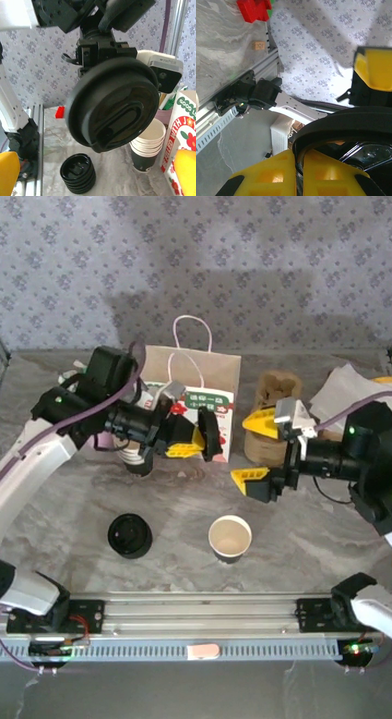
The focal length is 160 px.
How much must you move, and which ways, to put your fingers on the single black lid @ (113, 108)? Use millimeters. Leave out the unit. Positive means right and up and forward. -> 13, 13, 36
